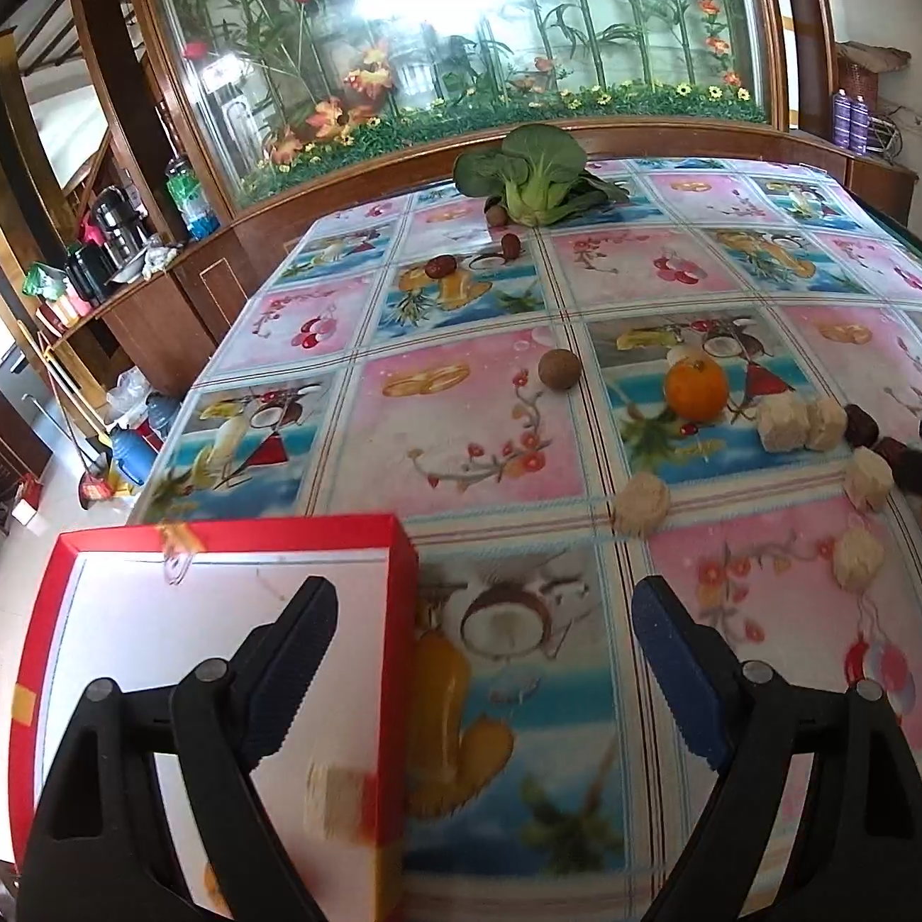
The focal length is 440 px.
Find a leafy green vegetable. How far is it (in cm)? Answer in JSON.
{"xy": [536, 171], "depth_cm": 33.2}
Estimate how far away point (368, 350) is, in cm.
28.9
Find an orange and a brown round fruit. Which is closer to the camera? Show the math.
Orange: pixel (698, 391), depth ≈ 18.1 cm
Brown round fruit: pixel (559, 369), depth ≈ 21.5 cm
Compare the depths: 18.1 < 21.5
Closer: orange
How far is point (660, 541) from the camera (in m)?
0.163
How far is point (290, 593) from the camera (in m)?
0.169
